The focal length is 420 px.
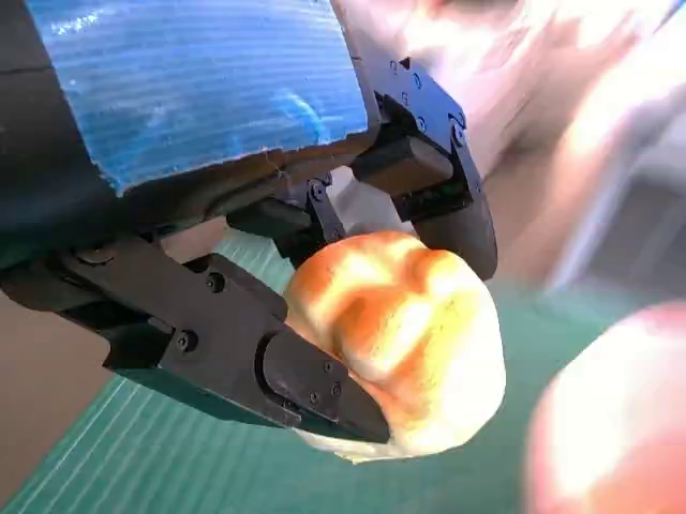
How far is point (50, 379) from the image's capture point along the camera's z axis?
0.25 m

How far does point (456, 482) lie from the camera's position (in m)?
0.22

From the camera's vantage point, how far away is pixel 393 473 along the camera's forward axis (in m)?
0.22

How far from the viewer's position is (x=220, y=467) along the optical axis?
0.709 feet

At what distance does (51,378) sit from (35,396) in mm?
13

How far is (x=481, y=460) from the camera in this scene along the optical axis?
23.4cm

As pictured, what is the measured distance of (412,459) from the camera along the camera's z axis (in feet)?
0.75

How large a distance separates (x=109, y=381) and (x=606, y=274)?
1.14m

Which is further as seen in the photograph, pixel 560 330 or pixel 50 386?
pixel 560 330

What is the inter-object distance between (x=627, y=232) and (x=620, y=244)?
1.35 inches

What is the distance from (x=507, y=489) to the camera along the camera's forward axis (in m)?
0.22

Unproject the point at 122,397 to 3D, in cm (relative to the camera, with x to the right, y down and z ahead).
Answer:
(-12.7, 8.0, 24.3)

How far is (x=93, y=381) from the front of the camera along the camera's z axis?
249mm

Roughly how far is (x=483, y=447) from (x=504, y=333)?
0.352ft

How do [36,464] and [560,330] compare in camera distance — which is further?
[560,330]

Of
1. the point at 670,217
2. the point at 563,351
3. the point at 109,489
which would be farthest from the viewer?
the point at 670,217

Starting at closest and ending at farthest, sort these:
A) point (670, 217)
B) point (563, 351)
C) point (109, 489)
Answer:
point (109, 489) → point (563, 351) → point (670, 217)

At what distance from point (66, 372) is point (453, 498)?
0.767ft

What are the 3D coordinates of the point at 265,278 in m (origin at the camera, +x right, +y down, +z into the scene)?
(-0.062, 0.016, 0.341)

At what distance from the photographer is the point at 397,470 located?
0.734ft

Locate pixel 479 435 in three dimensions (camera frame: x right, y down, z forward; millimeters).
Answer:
(82, 104, 247)

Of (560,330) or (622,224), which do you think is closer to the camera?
(560,330)
